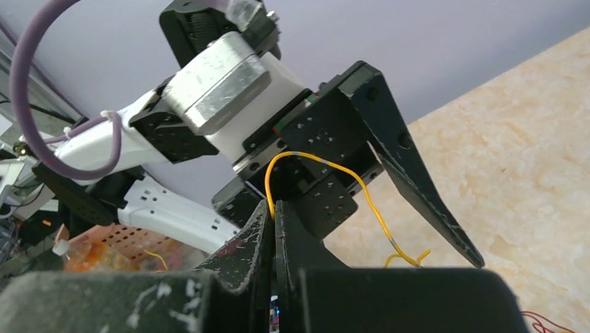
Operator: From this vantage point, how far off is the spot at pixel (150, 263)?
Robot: I'd estimate 84.7 cm.
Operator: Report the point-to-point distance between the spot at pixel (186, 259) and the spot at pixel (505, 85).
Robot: Straight line: 76.1 cm.
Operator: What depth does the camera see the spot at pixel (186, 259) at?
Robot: The depth is 79.7 cm.
